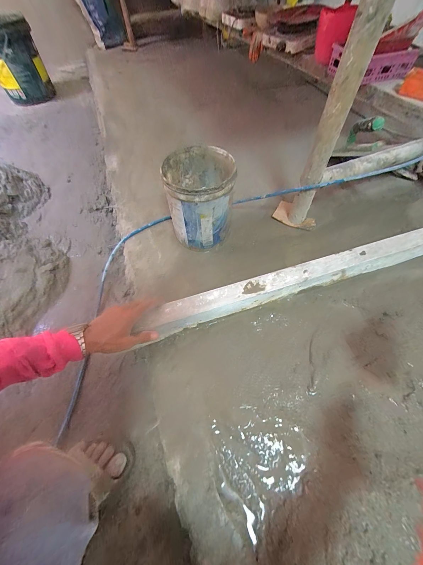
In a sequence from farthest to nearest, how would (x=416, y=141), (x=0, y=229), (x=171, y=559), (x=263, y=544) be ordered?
1. (x=0, y=229)
2. (x=416, y=141)
3. (x=171, y=559)
4. (x=263, y=544)

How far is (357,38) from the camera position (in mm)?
354

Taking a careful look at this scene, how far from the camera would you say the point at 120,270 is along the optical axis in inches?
27.32

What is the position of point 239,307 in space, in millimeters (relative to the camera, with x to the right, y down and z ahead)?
(61, 55, 493)

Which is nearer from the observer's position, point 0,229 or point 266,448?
point 266,448

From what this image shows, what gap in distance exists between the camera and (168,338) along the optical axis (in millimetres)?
502

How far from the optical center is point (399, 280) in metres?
0.551

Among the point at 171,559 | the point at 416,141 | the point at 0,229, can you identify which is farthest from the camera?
the point at 0,229

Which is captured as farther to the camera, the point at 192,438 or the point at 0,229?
the point at 0,229

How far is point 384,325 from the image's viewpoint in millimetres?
496

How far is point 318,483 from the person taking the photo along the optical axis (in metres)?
0.362

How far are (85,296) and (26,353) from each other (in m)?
0.335

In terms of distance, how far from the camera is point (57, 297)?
0.632 m

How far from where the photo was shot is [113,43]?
142.8 centimetres

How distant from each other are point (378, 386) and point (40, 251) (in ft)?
3.065

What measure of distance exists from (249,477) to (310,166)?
25.75 inches

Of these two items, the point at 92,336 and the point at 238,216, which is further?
the point at 238,216

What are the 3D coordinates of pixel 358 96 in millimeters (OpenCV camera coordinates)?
(502, -634, 763)

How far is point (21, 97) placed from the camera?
123.4 cm

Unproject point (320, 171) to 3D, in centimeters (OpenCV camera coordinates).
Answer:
(26.3, -26.7, 53.9)

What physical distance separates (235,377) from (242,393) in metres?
0.031

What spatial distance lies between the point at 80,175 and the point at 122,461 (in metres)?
0.997

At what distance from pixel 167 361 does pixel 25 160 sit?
3.896 ft
